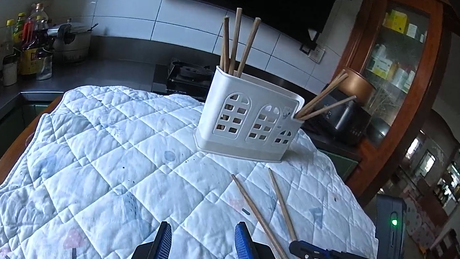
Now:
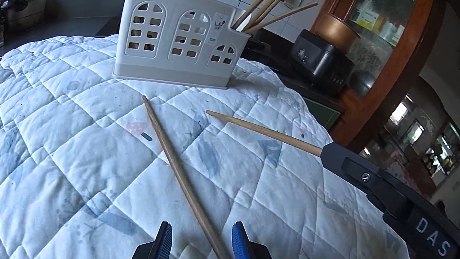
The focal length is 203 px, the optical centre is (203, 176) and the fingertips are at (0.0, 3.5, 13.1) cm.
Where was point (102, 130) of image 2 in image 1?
[215, 206]
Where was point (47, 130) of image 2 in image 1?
[169, 202]
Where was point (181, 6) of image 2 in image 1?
[263, 100]
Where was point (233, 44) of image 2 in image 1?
[292, 129]
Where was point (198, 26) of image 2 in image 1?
[272, 117]
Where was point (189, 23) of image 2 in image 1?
[266, 114]
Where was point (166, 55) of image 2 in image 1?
[244, 138]
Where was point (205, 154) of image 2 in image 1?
[282, 224]
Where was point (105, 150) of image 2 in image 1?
[224, 223]
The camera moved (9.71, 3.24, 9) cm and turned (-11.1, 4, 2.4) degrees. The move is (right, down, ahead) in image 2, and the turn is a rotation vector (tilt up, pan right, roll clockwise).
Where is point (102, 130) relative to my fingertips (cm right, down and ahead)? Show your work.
Match in image 1: (215, 206)
Lens distortion: too large to triangulate
Estimated depth ≈ 17.8 cm
Right of the camera ≈ -9.9 cm
Down from the camera ≈ -4.4 cm
From the fingertips = (right, down, depth) - fingertips = (-9.9, -4.4, 17.8) - (0.0, 3.5, 13.1) = (-9.9, -7.9, 4.7) cm
If I closed now, would that point be between the fingertips? no
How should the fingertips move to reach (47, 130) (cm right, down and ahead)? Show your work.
Match in image 1: (169, 202)
Lens distortion: too large to triangulate
Estimated depth ≈ 15.5 cm
Right of the camera ≈ -15.6 cm
Down from the camera ≈ -4.5 cm
From the fingertips = (right, down, depth) - fingertips = (-15.6, -4.5, 15.5) - (0.0, 3.5, 13.1) = (-15.6, -8.0, 2.4) cm
If I closed now, would that point be between the fingertips? no
